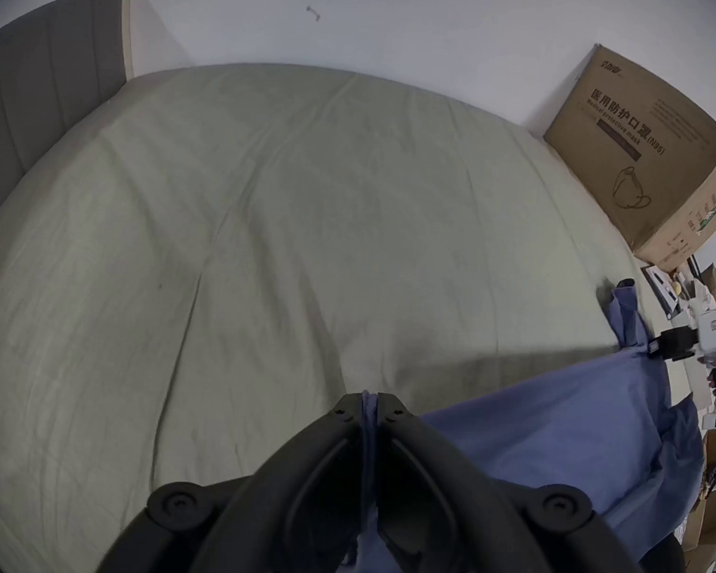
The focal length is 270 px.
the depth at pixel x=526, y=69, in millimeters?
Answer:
about 576 millimeters
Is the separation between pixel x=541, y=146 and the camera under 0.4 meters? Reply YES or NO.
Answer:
NO
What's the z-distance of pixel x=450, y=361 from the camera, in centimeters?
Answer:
about 20.2 centimeters
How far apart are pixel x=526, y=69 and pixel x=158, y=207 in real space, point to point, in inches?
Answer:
about 41.7 inches
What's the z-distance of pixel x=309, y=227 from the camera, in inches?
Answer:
about 9.7 inches
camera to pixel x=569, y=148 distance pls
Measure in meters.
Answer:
about 0.676 meters
